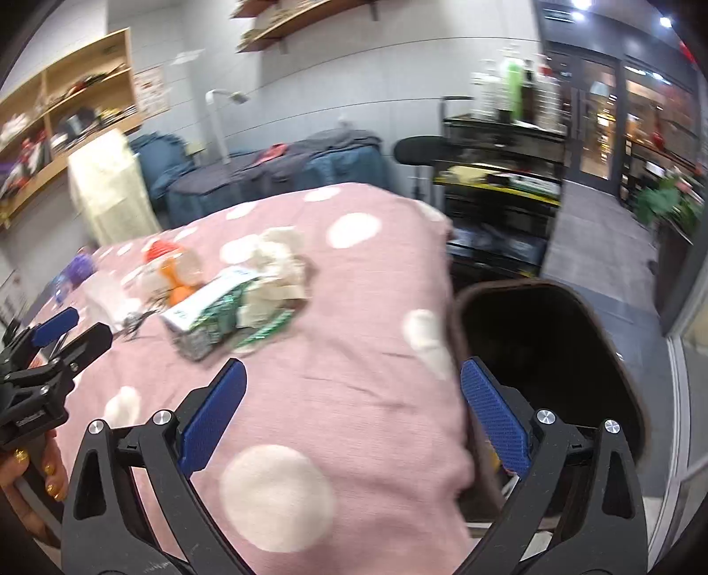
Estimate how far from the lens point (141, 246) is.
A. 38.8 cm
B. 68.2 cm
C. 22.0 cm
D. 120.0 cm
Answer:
B
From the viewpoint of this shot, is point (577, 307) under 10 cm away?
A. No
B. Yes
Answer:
A
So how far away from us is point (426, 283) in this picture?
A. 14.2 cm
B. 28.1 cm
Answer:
B
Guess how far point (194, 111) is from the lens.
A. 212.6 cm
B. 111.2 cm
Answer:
A
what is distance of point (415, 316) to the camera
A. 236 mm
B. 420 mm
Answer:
A
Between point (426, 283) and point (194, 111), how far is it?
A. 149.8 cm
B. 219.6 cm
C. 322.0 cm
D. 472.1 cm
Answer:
C
